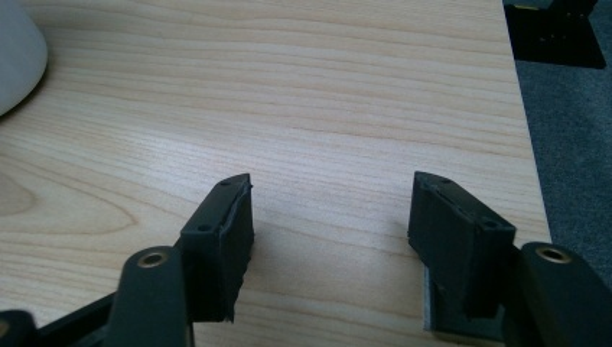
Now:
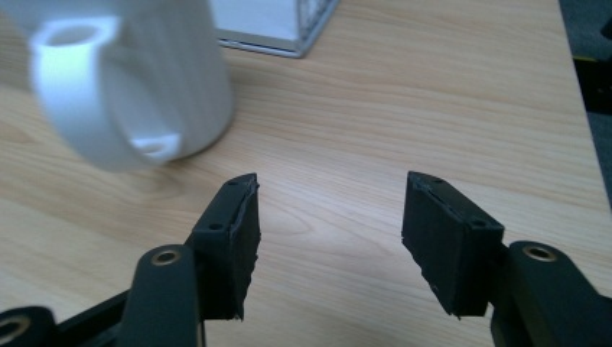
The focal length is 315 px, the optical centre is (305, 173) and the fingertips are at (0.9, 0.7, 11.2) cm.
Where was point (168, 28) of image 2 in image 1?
out of view
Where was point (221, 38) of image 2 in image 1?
out of view
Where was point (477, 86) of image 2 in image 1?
[383, 14]
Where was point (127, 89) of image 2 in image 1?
out of view
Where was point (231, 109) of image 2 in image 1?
[44, 63]
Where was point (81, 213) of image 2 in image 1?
out of view
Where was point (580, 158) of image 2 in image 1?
[502, 94]
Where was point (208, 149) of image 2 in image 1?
[4, 121]
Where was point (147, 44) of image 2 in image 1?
out of view
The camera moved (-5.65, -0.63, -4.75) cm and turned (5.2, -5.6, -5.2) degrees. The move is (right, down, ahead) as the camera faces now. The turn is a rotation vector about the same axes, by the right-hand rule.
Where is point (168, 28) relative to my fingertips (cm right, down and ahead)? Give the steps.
In image 1: out of view, so can't triangulate
Depth by eye ~ 14.1 cm
Right of the camera = (x - centre x) * depth / focal length = (168 - 305) * 14.1 / 315 = -6.1 cm
Down from the camera = (y - centre y) * depth / focal length = (28 - 173) * 14.1 / 315 = -6.5 cm
From the fingertips = (right, down, depth) - fingertips = (-6.1, -6.5, 14.1) - (0.9, 0.7, 11.2) = (-7.0, -7.2, 2.9) cm
Between the fingers? no
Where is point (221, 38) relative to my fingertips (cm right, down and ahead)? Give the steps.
In image 1: out of view, so can't triangulate
Depth by eye ~ 26.9 cm
Right of the camera = (x - centre x) * depth / focal length = (221 - 305) * 26.9 / 315 = -7.2 cm
Down from the camera = (y - centre y) * depth / focal length = (38 - 173) * 26.9 / 315 = -11.5 cm
From the fingertips = (right, down, depth) - fingertips = (-7.2, -11.5, 26.9) - (0.9, 0.7, 11.2) = (-8.1, -12.2, 15.7) cm
Between the fingers? no
